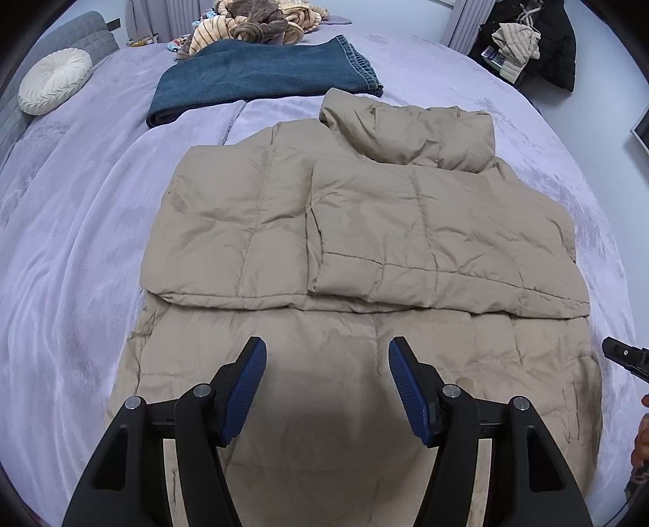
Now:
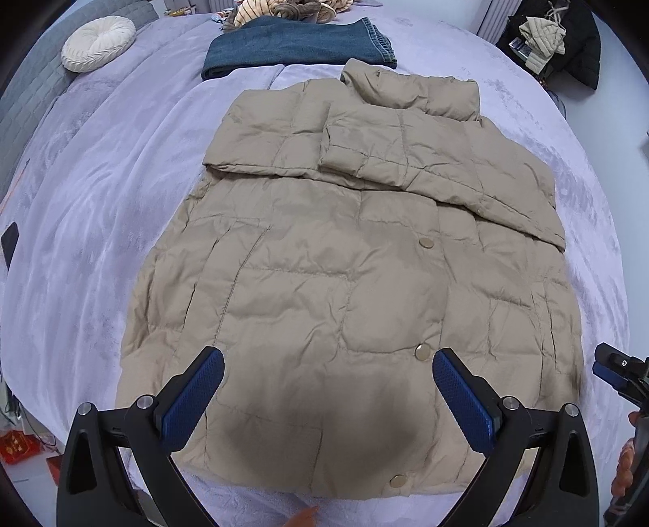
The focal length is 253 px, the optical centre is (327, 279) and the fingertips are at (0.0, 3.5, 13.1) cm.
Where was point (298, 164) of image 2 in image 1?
[278, 288]
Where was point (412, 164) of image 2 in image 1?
[443, 267]
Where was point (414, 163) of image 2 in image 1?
[445, 264]
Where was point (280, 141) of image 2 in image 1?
[245, 240]
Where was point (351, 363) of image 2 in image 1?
out of view
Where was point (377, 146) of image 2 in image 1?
[391, 240]
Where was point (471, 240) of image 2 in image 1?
[509, 354]
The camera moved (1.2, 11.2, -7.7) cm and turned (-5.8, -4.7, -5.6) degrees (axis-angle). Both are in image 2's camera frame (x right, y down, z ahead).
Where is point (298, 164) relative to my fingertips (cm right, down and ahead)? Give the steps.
Match in image 1: (278, 288)
Lens distortion: too large to triangulate
Estimated depth ≈ 25.6 cm
Right of the camera ≈ -3.1 cm
Down from the camera ≈ -12.7 cm
Offset = (right, down, depth) - fingertips = (-3.1, -12.7, 25.6) - (0.0, 3.5, 13.1) = (-3.1, -16.2, 12.5) cm
If I closed now, would that point be between the fingertips? no
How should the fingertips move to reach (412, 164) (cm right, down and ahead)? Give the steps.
Match in image 1: (443, 267)
Lens distortion: too large to triangulate
Estimated depth ≈ 25.2 cm
Right of the camera ≈ 9.6 cm
Down from the camera ≈ -12.9 cm
Offset = (right, down, depth) - fingertips = (9.6, -12.9, 25.2) - (0.0, 3.5, 13.1) = (9.6, -16.4, 12.1) cm
If I closed now, would that point be between the fingertips? no
